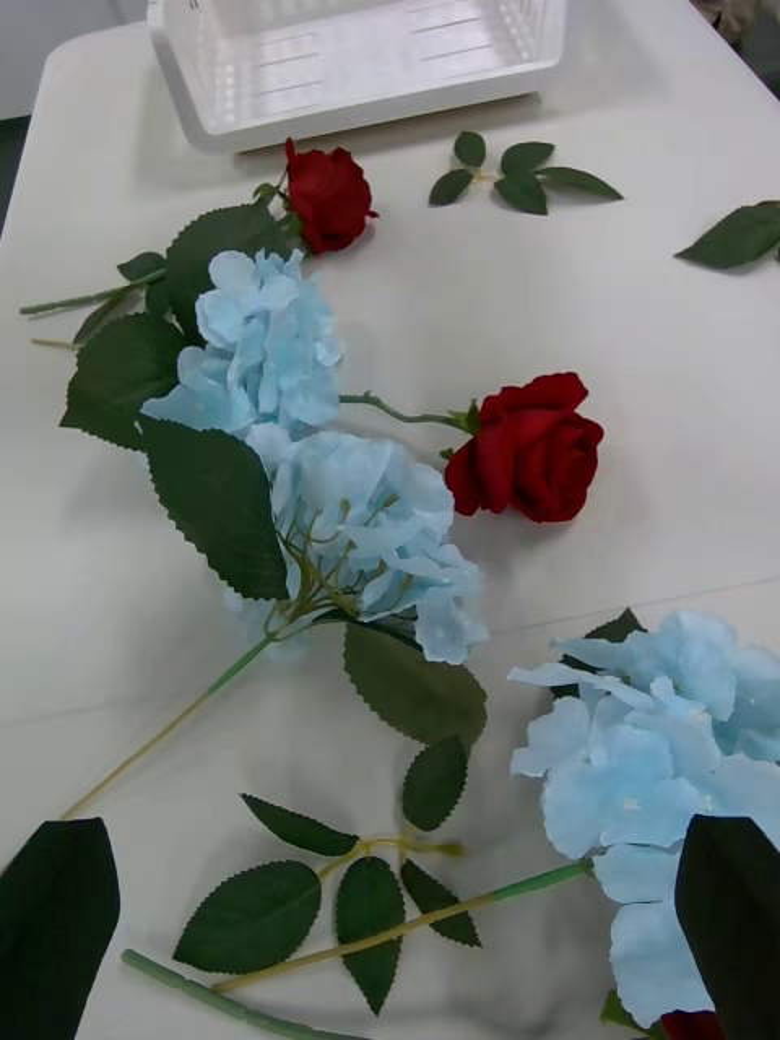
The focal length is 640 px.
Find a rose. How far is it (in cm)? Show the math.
Pixel: (527, 447)
Opposite edges: (518, 512), (531, 381)
Span in the image = sqrt((531 - 518)^2 + (512 - 381)^2) = 132 px
Physical span: about 7.3 cm
Distance from the camera = focal length * physical span / span in the image = 640 * 7.3 / 132 = 35.4 cm
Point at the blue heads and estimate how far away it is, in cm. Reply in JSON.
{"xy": [374, 528], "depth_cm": 30.1}
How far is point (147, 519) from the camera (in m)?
0.420
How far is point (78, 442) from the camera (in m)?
0.463
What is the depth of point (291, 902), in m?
0.287
